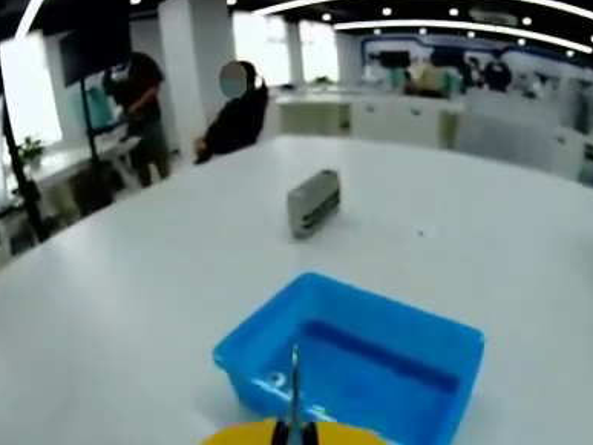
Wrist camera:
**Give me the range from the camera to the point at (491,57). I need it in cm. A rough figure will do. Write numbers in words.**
Three hundred ninety-seven centimetres.

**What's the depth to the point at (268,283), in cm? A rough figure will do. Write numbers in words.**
Thirty-eight centimetres.

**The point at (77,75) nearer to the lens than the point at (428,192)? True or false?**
False.

